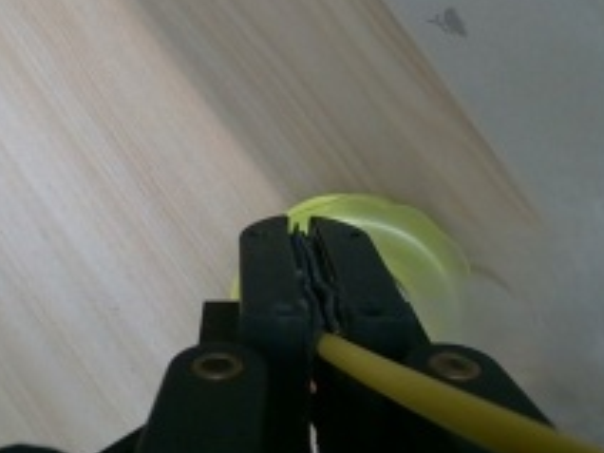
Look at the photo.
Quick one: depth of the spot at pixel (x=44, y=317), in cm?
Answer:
26.0 cm
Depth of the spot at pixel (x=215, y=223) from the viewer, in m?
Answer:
0.265 m
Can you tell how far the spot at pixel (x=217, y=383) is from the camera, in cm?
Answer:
7.1 cm
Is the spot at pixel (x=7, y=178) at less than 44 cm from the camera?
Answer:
Yes
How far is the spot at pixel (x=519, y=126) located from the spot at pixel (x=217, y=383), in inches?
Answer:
7.7 in
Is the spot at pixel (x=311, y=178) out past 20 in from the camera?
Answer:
No
